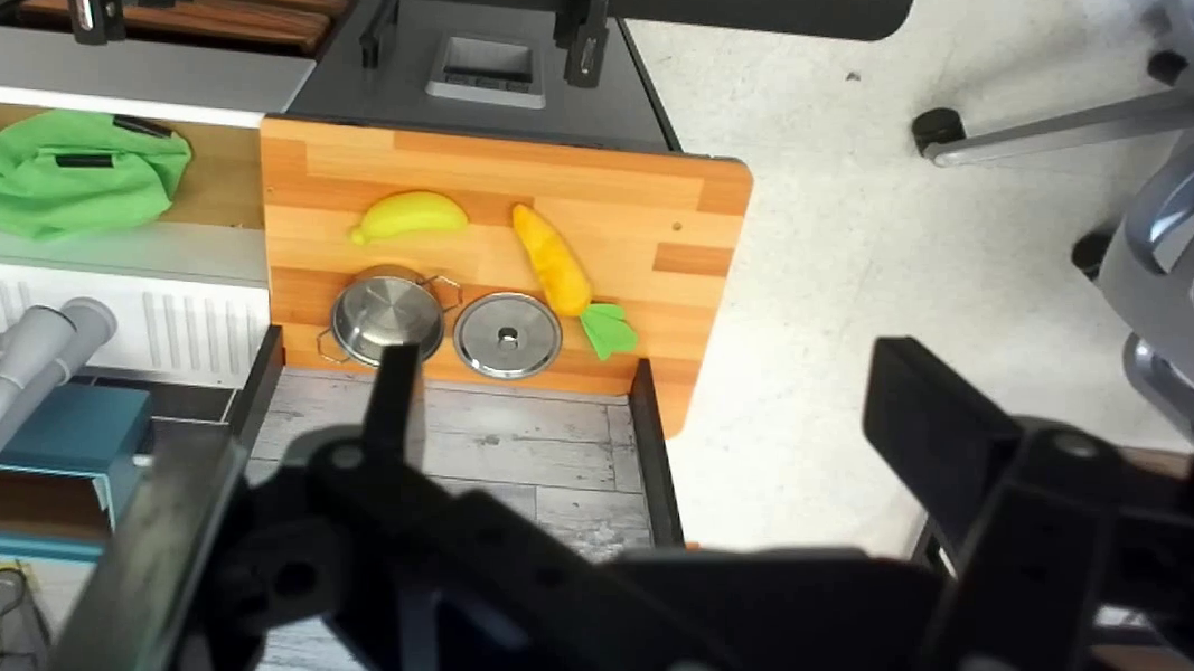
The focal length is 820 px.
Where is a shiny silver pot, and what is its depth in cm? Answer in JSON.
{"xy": [386, 315], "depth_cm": 73.6}
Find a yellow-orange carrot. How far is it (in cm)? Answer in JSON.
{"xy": [551, 262], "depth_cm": 68.6}
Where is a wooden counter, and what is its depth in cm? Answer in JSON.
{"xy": [688, 323], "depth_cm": 73.4}
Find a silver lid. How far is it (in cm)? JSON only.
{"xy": [508, 338], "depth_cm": 74.2}
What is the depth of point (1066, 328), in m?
1.375
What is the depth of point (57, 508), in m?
0.671
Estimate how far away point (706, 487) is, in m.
1.587
